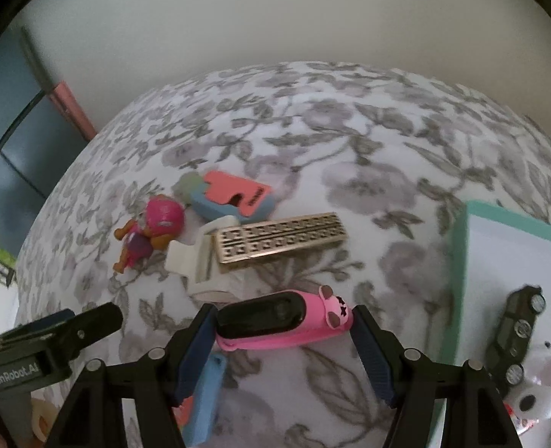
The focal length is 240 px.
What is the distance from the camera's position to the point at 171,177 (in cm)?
24.7

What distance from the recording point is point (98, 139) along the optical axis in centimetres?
51.6

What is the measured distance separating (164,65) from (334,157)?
66.1 centimetres

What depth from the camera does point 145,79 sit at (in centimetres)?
59.7

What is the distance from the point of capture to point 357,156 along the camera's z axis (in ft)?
0.629

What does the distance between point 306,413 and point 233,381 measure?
0.049 meters

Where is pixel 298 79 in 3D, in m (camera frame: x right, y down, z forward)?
(0.034, -0.229, 0.317)

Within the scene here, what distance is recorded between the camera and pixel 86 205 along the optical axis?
0.977ft

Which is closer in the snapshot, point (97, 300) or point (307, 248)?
point (307, 248)

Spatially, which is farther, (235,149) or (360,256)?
(235,149)

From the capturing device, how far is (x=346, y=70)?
12.07 inches

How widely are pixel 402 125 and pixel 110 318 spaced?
0.296m

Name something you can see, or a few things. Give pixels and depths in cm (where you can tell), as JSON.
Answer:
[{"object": "flowered cloth", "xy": [354, 129], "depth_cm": 21.3}, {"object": "pink watch", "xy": [285, 321], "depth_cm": 8.3}, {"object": "dark toy car", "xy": [516, 329]}, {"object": "white clip", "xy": [198, 260], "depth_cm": 14.8}, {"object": "teal-edged tray", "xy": [459, 281], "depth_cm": 9.8}, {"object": "gold patterned bar", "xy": [280, 237], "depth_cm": 13.2}]

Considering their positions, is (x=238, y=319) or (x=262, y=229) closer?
(x=238, y=319)

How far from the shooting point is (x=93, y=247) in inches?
8.95

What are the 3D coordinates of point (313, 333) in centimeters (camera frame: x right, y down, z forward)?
(2.0, 5.7, 11.1)

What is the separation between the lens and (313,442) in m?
0.087

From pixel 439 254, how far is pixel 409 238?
0.082 feet
